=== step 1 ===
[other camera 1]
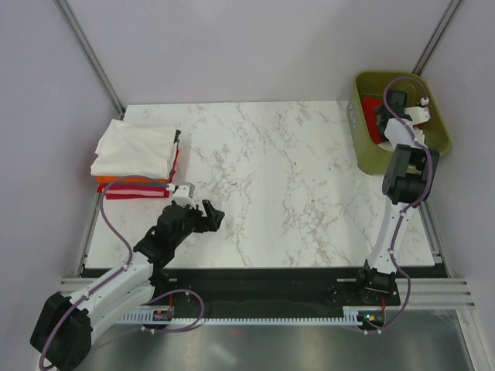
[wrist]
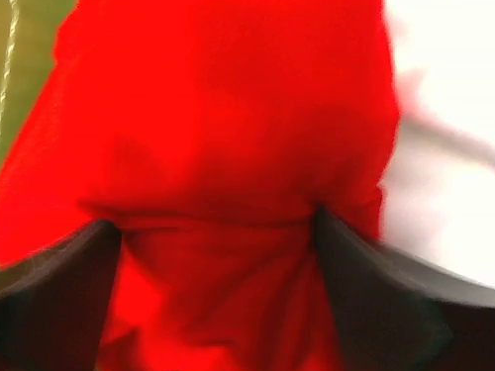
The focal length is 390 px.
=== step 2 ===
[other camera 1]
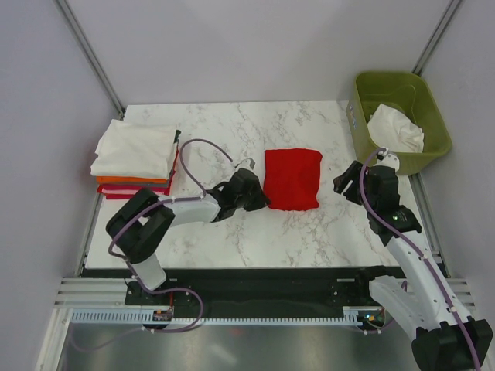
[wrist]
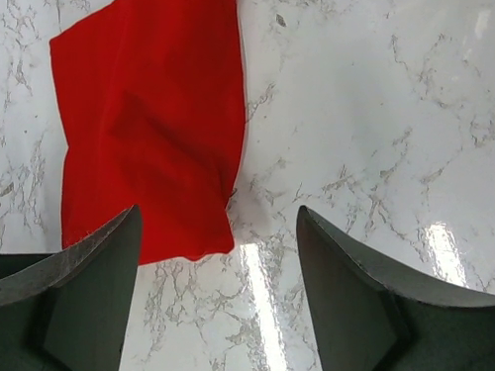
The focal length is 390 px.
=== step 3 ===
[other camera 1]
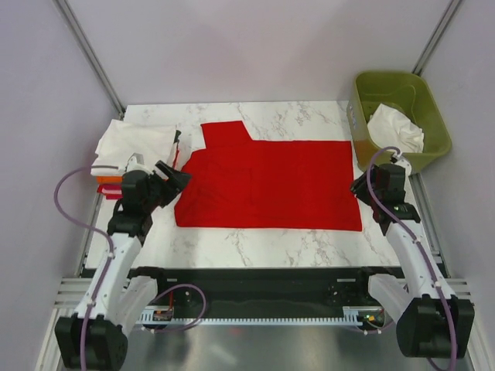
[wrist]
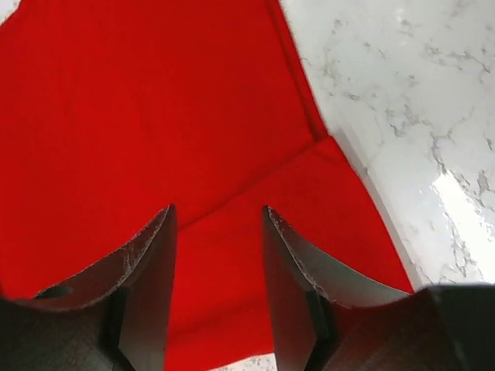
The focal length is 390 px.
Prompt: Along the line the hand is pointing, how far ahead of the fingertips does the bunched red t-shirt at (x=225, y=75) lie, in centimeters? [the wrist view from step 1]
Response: 1.9 cm ahead.

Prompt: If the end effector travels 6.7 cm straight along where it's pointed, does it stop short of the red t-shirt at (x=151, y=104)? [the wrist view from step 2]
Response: Yes

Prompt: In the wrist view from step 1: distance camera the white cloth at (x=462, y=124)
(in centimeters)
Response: The depth is 11.7 cm.

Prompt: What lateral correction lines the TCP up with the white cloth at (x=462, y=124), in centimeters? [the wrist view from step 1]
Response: Close to 7.5 cm to the right.

